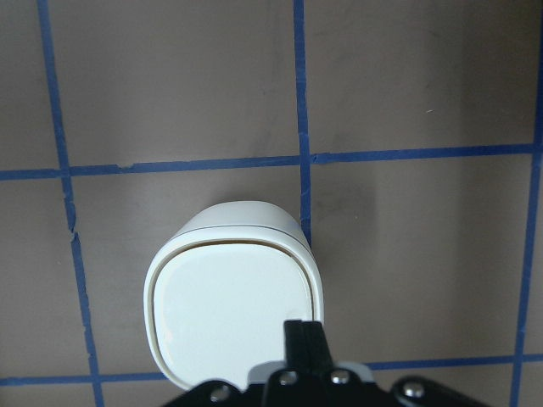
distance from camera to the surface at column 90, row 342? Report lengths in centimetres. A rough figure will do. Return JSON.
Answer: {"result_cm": 39}
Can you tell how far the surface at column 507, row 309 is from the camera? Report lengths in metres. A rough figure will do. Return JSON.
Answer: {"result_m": 0.39}
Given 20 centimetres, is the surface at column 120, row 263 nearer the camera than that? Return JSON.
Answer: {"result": false}
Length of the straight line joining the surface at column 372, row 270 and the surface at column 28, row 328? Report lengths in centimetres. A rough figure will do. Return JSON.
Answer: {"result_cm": 35}
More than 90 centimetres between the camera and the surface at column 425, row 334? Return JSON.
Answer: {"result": false}
